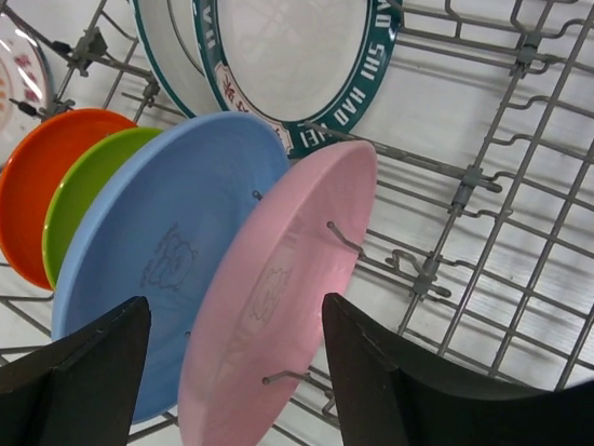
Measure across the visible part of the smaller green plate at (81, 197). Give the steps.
Real size ≈ 10.0 cm
Edges: (42, 257), (129, 129)
Apparent size = sqrt((129 - 42)^2 + (257 - 129)^2) = 155 px
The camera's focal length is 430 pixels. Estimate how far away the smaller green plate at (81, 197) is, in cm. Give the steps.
Distance = focal length * real size / apparent size = 430 * 10.0 / 155 = 27.7 cm
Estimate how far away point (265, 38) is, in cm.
27.3
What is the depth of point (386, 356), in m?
0.088
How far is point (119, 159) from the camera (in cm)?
28.7
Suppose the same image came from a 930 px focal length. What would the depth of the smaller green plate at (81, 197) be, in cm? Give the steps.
Distance = focal length * real size / apparent size = 930 * 10.0 / 155 = 60.0 cm
